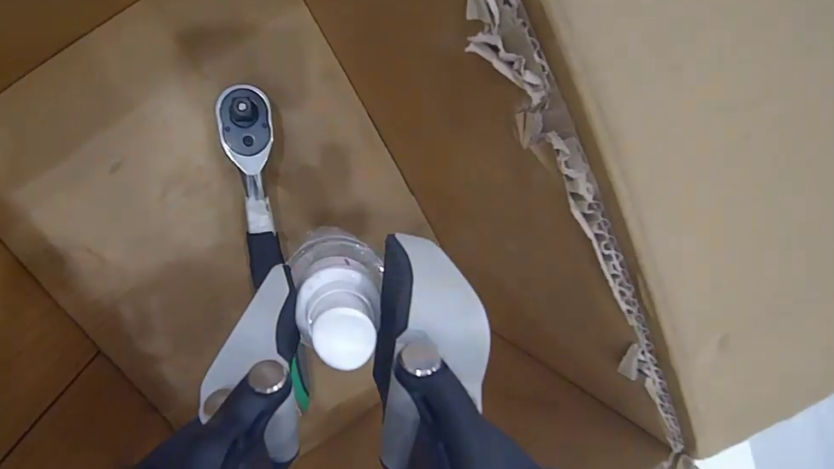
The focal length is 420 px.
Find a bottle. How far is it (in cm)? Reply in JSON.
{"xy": [335, 270], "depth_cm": 11.8}
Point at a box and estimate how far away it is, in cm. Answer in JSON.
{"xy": [662, 166], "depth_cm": 12.2}
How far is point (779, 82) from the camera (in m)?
0.115
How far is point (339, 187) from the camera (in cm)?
26.0
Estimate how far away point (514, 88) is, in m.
0.126
